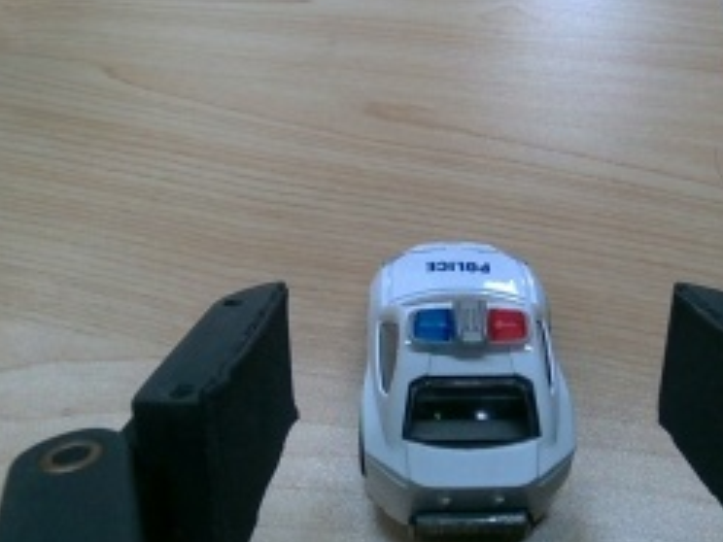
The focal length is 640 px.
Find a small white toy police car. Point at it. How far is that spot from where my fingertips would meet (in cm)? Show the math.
Where the fingertips would meet: at (471, 327), depth ≈ 11.2 cm
Small white toy police car: at (467, 444), depth ≈ 11.1 cm
Forward = object depth - fingertip depth = 11.1 - 11.2 = -0.1 cm
Right of the fingertips ≈ -0.1 cm
Down from the fingertips ≈ 2.0 cm
Straight-line distance = √(forward² + right² + down²) = √((-0.1)² + (-0.1)² + 2.0²) = 2.0 cm
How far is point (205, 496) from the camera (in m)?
0.069
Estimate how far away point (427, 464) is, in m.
0.109
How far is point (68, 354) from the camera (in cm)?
15.2
